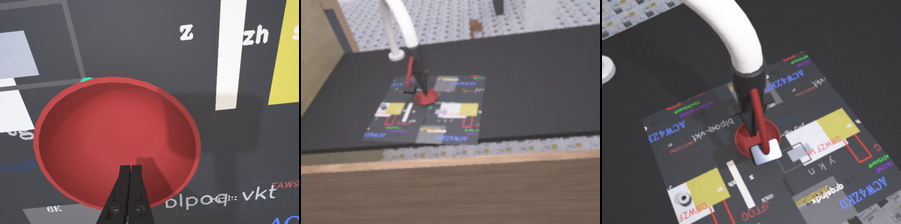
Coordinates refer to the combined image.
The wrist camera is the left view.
What's the distance to the surface at (193,96) from the camera position? Reply in plain English.
=> It's roughly 0.139 m from the lens.
Which is the far one, the surface at (160,3) or the bowl at (115,137)? Reply in plain English.
=> The bowl at (115,137) sits farther back.
Tell me if the surface at (16,97) is beyond 0.2 m from the camera. (Y/N)
=> N.
Guess how far the surface at (281,47) is from the lens. Reply in plain English.
=> 0.126 m, roughly.
Please report the distance between the lens and the surface at (278,94). Reply in plain English.
=> About 0.140 m.
Estimate the camera's range to the surface at (24,119). Reply in plain English.
=> I'd say 0.143 m.
Compute the depth of the surface at (231,175) in camera coordinates. Reply in plain English.
=> About 0.172 m.
